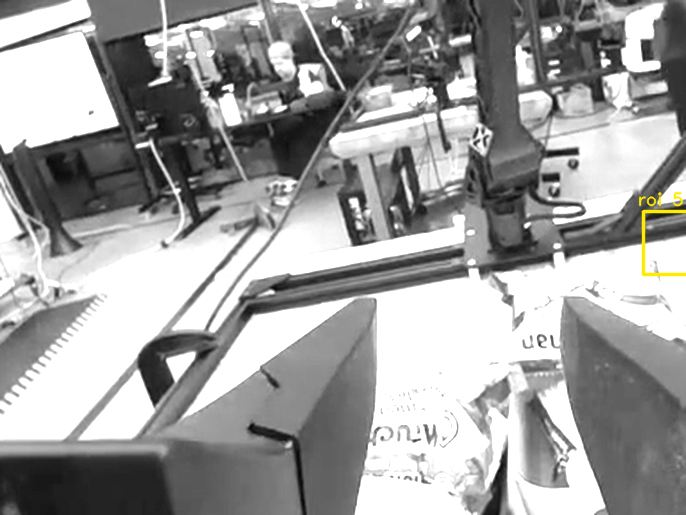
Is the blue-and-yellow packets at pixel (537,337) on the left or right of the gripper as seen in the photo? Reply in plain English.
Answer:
Right!
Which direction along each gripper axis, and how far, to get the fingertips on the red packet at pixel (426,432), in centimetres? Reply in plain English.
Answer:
Go 0.3 centimeters to the left, 16.8 centimeters down and 17.2 centimeters forward.
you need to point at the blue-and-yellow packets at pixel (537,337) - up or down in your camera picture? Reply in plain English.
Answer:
It's down.
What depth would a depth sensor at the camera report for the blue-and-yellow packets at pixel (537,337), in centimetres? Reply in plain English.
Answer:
It's about 38.5 centimeters away.
